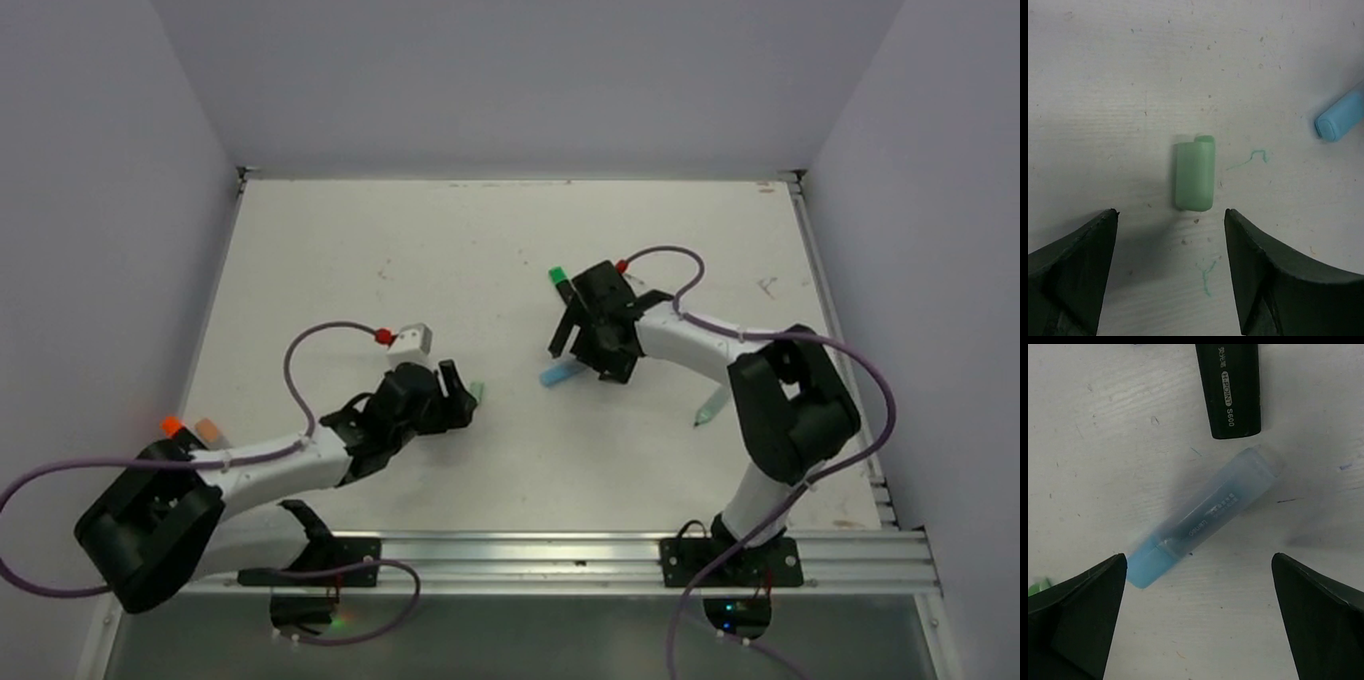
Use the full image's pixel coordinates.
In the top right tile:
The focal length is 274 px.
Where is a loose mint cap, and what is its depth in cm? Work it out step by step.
Position in the image: (1194, 175)
Endpoints: (1194, 139), (1194, 210)
Apparent size = 210 − 139 = 71 px
Actual size ≈ 4.1 cm
Distance from the camera = focal length × actual size ÷ apparent size = 274 × 4.1 ÷ 71 = 15.8 cm
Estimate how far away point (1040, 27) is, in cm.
13.5
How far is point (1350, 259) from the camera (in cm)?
23.7
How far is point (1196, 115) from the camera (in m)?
0.17
